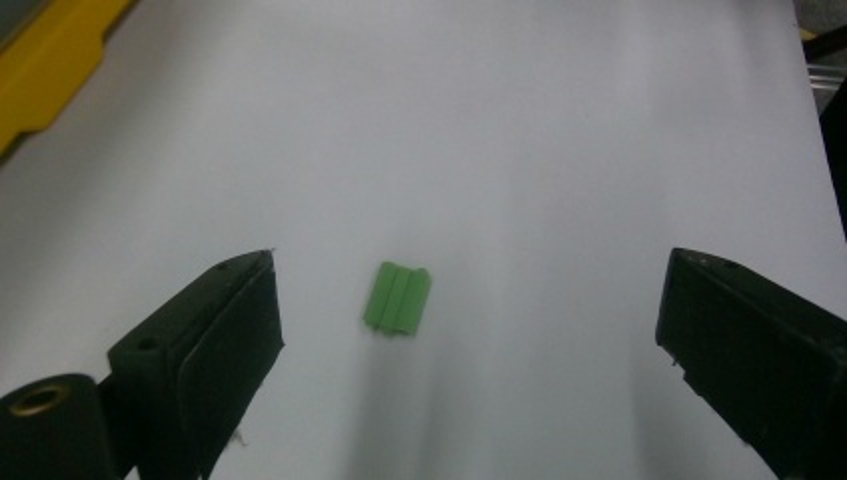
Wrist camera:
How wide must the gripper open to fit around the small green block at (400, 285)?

approx. 0.019 m

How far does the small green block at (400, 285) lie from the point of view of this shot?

approx. 0.160 m

